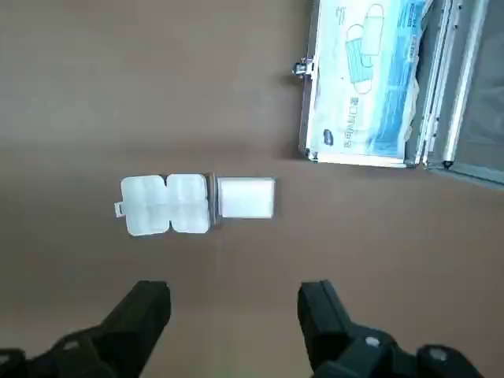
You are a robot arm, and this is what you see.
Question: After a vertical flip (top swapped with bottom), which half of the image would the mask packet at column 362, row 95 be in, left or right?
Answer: Right

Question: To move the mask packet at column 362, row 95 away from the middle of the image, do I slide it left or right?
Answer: Right

